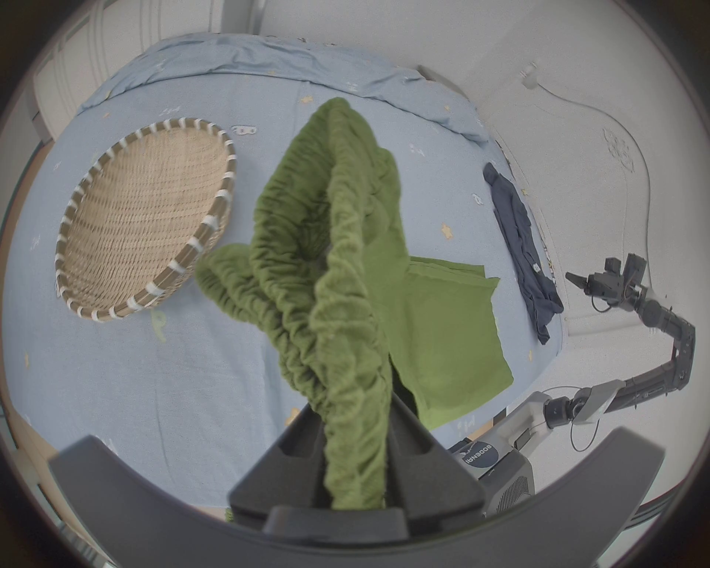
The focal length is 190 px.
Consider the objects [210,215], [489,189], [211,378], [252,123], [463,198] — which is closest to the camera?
[210,215]

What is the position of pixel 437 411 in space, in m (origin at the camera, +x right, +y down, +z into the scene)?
(0.089, 0.136, 0.172)

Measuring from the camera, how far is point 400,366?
17.4 cm

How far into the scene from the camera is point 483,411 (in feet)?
1.011

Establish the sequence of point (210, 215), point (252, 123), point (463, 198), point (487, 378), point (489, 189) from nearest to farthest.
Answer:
point (210, 215), point (487, 378), point (252, 123), point (463, 198), point (489, 189)

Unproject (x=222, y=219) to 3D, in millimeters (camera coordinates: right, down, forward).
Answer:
(-137, -67, 169)

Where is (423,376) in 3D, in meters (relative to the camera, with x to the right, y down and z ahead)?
(0.075, 0.100, 0.189)

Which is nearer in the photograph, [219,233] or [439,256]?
[219,233]

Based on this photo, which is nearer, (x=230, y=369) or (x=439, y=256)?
(x=230, y=369)

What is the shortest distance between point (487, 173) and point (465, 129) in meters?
0.229

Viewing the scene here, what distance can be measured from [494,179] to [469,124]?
27.8cm

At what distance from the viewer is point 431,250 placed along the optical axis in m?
0.349

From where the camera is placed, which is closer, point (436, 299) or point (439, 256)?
point (436, 299)

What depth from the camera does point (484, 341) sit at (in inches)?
9.75

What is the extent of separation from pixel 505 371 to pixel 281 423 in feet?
1.084

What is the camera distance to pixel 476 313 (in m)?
0.260

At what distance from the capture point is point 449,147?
20.00 inches

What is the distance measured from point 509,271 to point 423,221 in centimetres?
32.9

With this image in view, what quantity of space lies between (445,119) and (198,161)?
2.535ft

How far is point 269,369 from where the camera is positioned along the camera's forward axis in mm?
209

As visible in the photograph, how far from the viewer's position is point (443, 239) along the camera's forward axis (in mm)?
370

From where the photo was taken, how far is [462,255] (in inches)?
15.01

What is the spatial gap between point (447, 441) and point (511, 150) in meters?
1.333
